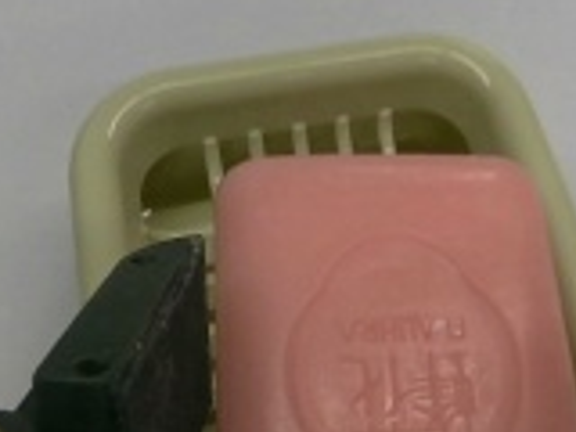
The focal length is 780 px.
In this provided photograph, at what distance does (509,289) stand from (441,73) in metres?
0.062

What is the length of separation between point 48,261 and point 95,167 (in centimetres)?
3.5

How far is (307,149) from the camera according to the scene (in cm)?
15.5

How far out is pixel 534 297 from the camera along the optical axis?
0.303 ft

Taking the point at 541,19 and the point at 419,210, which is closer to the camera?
the point at 419,210

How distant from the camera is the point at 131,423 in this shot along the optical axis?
6.8cm

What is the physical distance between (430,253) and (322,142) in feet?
0.164

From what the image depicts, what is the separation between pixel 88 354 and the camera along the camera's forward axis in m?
0.071

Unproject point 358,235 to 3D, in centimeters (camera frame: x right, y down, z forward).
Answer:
(1.0, 0.3, 11.4)

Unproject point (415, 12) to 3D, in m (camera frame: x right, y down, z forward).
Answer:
(0.032, -0.050, 0.192)

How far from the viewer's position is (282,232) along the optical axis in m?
0.112

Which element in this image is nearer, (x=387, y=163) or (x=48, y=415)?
(x=48, y=415)

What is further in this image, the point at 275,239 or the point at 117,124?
the point at 117,124

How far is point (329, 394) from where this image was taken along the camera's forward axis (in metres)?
0.084

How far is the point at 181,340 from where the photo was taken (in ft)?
0.273

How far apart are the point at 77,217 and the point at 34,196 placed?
40 mm

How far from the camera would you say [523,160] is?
5.48 inches

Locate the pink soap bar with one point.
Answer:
(405, 412)
